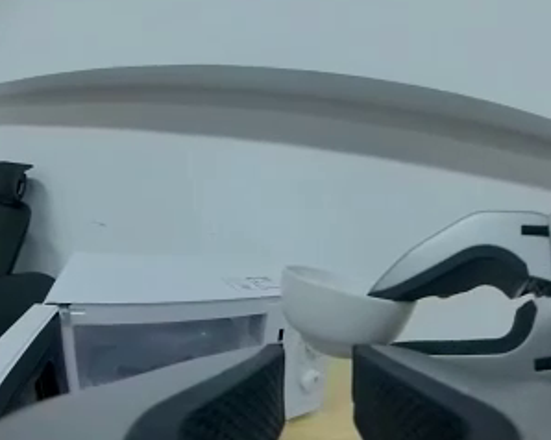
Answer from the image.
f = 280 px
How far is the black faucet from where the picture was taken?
I don't see a black faucet.

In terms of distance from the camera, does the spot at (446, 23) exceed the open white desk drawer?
I can't spot any open white desk drawer.

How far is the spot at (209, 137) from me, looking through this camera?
It's 89.4cm away.

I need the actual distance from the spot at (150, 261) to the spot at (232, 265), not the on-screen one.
My estimate is 17.2cm.

